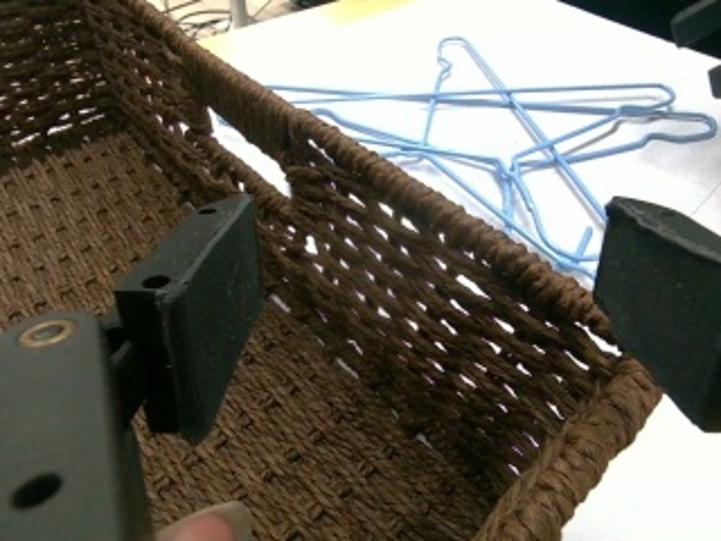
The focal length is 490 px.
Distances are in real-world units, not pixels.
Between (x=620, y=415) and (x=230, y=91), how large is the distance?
0.189 metres

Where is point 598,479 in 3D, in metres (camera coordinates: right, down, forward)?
(0.045, 0.040, 0.089)

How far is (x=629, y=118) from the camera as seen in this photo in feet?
1.340

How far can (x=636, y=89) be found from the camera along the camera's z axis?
0.443 m

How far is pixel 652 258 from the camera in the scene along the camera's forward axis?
8.5cm

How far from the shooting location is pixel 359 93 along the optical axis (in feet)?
1.384

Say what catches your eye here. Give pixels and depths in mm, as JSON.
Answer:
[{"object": "woven basket", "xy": [395, 260], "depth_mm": 172}]

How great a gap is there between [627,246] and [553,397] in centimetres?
6.1

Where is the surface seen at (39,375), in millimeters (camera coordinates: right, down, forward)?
(-41, 13, 66)

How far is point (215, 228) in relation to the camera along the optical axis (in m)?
0.093

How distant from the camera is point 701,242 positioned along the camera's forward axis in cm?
7.7

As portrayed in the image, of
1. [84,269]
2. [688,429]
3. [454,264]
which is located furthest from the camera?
[84,269]

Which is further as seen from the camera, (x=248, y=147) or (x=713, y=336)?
(x=248, y=147)

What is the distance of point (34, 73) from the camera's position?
326 millimetres

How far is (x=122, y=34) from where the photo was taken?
28.4 cm

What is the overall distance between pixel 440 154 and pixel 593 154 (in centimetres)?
12.1

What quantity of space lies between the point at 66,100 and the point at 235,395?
0.254 meters

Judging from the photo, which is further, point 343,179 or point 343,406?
point 343,406
